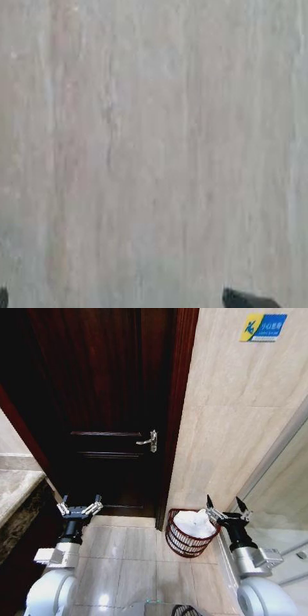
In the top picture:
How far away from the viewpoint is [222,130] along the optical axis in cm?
54.6

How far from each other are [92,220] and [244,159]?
0.619ft

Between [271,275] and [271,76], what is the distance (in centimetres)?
17.8

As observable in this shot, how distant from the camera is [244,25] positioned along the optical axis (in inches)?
21.44

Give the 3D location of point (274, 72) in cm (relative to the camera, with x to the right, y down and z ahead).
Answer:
(13.9, -7.2, 55.3)

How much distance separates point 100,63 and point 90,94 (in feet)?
0.098

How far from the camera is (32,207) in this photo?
515 mm

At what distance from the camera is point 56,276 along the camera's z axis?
1.717ft

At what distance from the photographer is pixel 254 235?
559 mm

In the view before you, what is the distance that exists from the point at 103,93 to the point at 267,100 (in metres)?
0.194

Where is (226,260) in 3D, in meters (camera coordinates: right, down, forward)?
(0.085, 0.095, 0.555)

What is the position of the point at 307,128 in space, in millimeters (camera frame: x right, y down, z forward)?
(179, -23, 562)

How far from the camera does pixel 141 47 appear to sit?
0.527 m

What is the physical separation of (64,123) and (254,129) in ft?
0.736

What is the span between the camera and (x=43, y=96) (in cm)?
51.1

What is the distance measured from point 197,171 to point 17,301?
243 mm

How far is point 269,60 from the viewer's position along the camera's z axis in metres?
0.551

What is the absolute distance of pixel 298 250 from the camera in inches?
22.40
